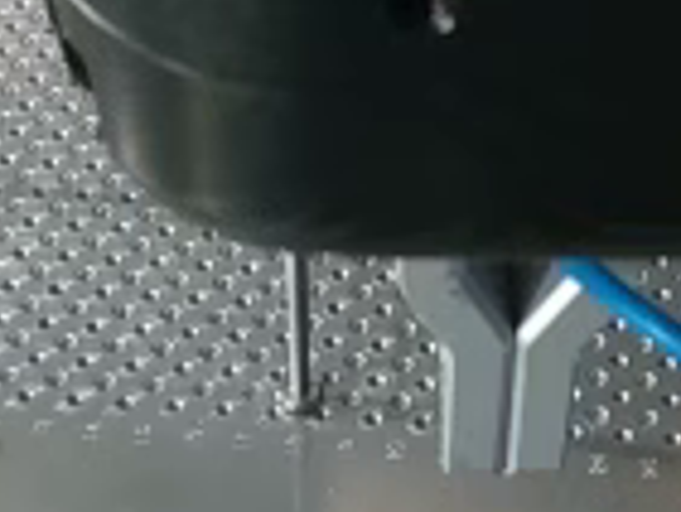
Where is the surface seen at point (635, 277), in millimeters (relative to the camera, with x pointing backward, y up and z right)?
(-645, -10, 130)

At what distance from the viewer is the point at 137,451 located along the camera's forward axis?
57.2 centimetres

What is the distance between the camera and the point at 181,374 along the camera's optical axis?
602mm

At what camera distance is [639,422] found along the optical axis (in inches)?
23.02

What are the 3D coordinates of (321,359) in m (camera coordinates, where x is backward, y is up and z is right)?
(-0.607, -0.043, -0.008)

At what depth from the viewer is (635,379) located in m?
0.599

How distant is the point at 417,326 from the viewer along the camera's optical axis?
0.623 meters

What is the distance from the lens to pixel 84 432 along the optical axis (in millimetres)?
579

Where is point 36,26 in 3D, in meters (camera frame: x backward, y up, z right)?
(-0.770, 0.117, -0.156)

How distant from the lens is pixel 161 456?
57.0cm

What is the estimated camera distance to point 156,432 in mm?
579

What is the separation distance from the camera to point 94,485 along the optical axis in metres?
0.560
